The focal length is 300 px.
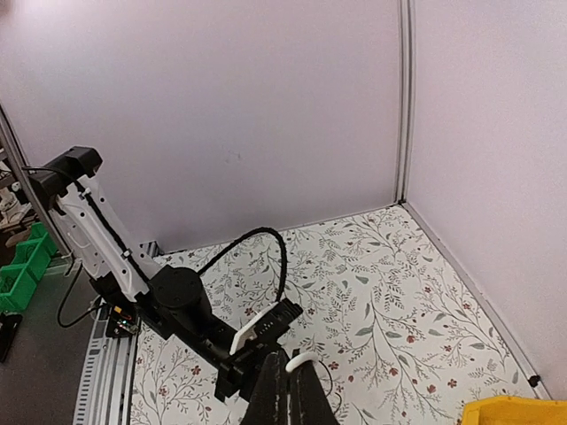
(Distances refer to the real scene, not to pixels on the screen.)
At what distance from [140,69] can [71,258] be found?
0.605m

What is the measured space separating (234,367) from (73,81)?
2.206ft

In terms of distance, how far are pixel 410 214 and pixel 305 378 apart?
2.587 ft

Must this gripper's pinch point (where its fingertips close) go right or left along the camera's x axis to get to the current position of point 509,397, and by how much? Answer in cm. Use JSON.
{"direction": "right", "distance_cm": 31.8}

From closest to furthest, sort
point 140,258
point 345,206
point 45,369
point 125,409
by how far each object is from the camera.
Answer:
point 140,258
point 125,409
point 45,369
point 345,206

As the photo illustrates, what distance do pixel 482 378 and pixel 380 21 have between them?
2.511 ft

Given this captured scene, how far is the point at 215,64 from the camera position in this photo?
1.931 feet

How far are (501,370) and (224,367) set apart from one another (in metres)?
0.473

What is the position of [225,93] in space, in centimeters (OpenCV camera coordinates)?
(-13.2, -26.1, 63.1)

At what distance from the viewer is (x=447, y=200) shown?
63.9cm

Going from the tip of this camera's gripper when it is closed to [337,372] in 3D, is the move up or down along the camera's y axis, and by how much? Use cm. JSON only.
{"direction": "down", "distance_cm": 22.4}

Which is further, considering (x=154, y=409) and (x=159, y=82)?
(x=159, y=82)

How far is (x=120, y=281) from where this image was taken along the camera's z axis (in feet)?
1.170

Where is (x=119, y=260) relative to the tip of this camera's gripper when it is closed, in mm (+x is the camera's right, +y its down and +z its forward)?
(-217, 13, 257)

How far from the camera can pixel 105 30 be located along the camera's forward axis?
19.20 inches

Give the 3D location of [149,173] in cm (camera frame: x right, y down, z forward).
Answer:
(-33.8, -9.4, 70.1)

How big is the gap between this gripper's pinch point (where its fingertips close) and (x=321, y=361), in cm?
44.8

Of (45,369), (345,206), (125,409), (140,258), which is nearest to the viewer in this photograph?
(140,258)

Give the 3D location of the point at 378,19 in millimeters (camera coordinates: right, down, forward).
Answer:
(219, -443, 583)

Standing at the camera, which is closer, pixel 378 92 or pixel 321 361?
pixel 321 361

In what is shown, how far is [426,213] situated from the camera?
0.747 meters

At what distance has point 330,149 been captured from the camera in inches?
29.78

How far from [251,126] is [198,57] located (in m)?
0.203

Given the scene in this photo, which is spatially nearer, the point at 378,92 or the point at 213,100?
the point at 213,100

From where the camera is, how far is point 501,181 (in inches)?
17.59

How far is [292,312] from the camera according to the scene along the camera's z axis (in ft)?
0.966

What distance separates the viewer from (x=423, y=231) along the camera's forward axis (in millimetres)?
716
